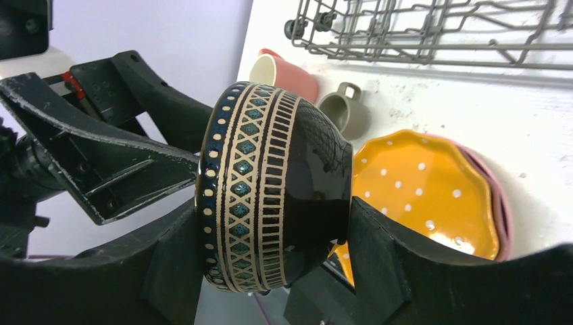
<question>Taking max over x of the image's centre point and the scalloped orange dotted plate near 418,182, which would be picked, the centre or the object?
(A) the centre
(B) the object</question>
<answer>B</answer>
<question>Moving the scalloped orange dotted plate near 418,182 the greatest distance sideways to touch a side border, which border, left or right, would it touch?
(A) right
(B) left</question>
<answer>B</answer>
